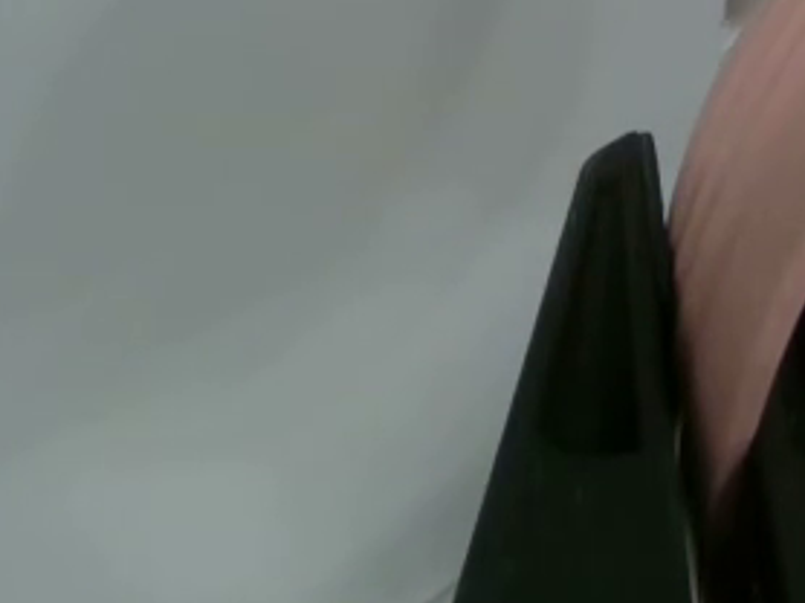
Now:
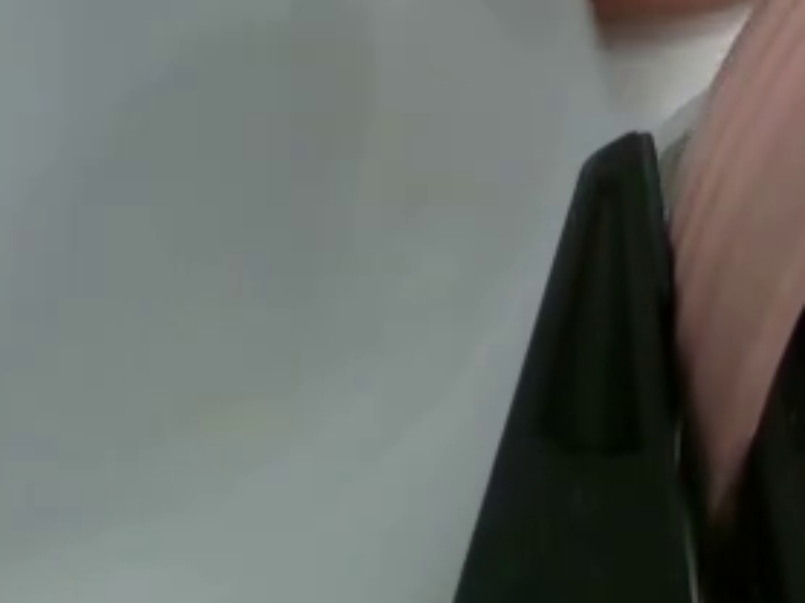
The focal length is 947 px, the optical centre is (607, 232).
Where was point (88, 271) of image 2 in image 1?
[226, 124]
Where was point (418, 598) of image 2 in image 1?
[431, 512]
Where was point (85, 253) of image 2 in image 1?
[228, 104]
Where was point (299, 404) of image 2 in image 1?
[381, 298]
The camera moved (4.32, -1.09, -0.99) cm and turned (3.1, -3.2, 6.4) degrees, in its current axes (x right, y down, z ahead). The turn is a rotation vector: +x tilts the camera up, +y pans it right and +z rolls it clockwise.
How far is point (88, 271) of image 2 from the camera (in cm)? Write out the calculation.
Match in image 1: (226, 124)
Lens distortion: small
Corrected for the turn = (226, 124) rotated by (-3.1, 3.2, -6.4) degrees = (281, 216)
Parallax in x = 281 - 88 = 193 px
Pixels from centre = 281 - 607 = -326 px
Depth = (focal length * move right - pixels from centre * move ahead) / parallax = (947 * 4.32 - (-326) * (-0.99)) / 193 = (4091.04 - 322.74) / 193 = 3768.3 / 193 = 19.5 cm
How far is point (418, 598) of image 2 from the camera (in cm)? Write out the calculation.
Match in image 1: (431, 512)
Lens distortion: small
Corrected for the turn = (431, 512) rotated by (-3.1, 3.2, -6.4) degrees = (518, 581)
Parallax in x = 518 - 418 = 100 px
Pixels from centre = 518 - 607 = -89 px
Depth = (focal length * move right - pixels from centre * move ahead) / parallax = (947 * 4.32 - (-89) * (-0.99)) / 100 = (4091.04 - 88.11) / 100 = 4002.93 / 100 = 40.0 cm
